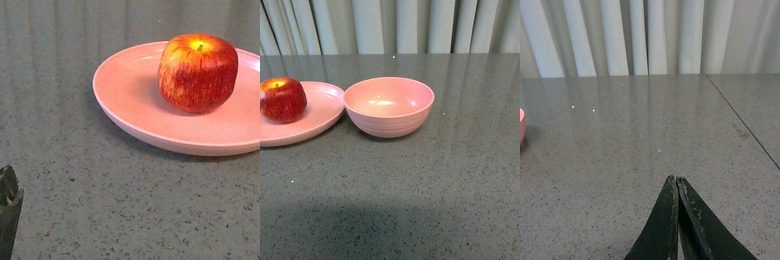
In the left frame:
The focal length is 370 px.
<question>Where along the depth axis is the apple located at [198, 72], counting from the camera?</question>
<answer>30 centimetres from the camera.</answer>
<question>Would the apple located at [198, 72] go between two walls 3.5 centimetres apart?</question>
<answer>no</answer>
